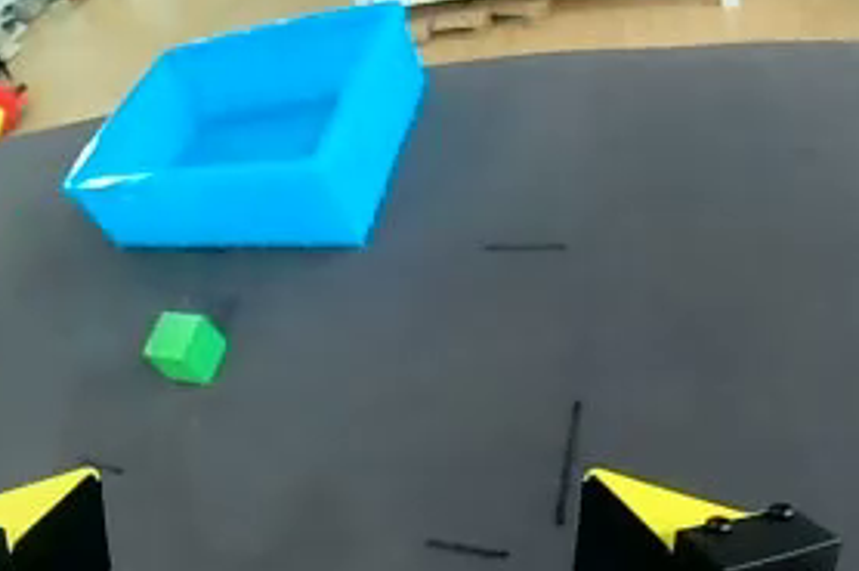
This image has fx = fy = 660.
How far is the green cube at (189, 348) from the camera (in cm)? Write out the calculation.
Physical span ≈ 4.9 cm
Edge pixels: (143, 348), (227, 348)
Apparent span = 227 - 143 = 84 px
Depth = focal length * physical span / apparent span = 660 * 4.9 / 84 = 38.5 cm
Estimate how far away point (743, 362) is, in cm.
25.5
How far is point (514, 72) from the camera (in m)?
0.45
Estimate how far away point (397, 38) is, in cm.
41.7
